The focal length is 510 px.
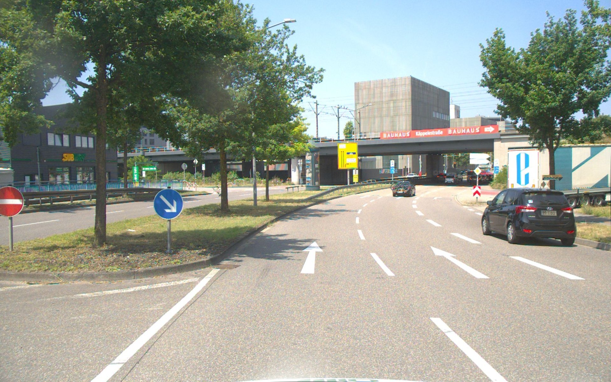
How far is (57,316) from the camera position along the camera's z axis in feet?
19.7

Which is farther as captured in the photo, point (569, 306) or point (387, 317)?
point (569, 306)

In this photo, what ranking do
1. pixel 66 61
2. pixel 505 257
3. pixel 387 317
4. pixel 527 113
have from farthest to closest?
pixel 527 113 → pixel 505 257 → pixel 66 61 → pixel 387 317

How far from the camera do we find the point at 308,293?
7.59 m

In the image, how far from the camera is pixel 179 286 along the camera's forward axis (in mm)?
7930

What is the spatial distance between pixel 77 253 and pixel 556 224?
11905mm

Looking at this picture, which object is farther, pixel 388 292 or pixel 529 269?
pixel 529 269

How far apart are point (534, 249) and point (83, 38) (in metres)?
11.6

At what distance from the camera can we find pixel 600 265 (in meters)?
10.7

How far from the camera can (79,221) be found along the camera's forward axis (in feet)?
65.2

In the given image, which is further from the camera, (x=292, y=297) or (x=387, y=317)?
(x=292, y=297)

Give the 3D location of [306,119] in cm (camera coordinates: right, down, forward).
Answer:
(-25, -455, 3601)

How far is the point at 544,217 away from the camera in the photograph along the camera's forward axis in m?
14.0

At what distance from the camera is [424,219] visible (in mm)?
23434

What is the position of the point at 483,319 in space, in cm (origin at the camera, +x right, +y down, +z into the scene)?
(211, 152, 625)

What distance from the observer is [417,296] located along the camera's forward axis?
7.45 metres

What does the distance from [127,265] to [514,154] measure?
2989cm

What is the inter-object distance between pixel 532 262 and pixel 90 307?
8.83 meters

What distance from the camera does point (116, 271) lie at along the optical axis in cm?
847

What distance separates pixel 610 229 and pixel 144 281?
1512 centimetres

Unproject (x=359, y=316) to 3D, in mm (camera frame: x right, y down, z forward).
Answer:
(595, 1491, 6267)

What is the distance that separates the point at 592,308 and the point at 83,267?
772 centimetres

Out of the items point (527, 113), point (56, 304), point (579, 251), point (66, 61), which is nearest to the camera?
point (56, 304)
